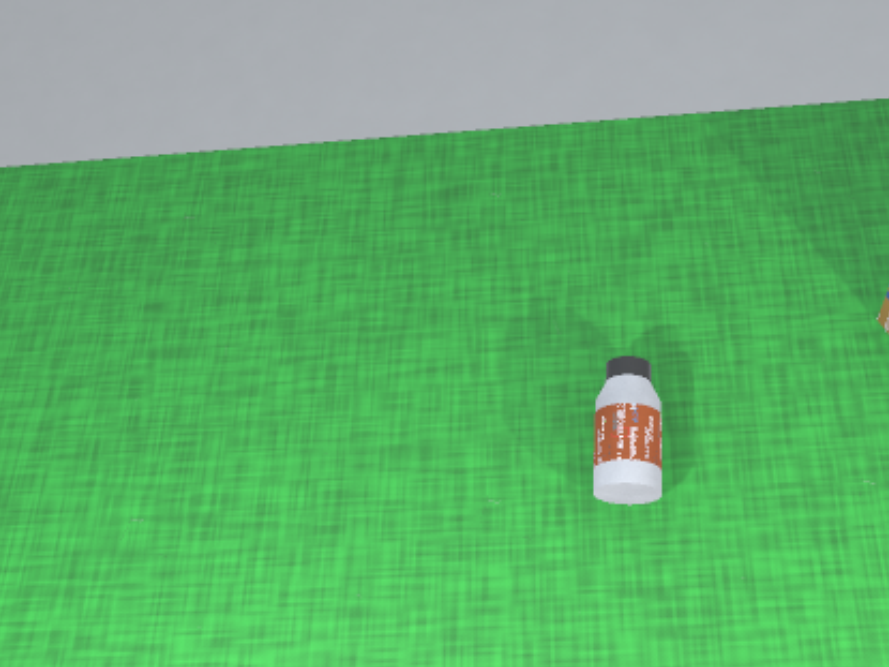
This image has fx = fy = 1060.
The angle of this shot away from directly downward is 29°.
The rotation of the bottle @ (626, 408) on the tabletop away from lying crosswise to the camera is 85°.
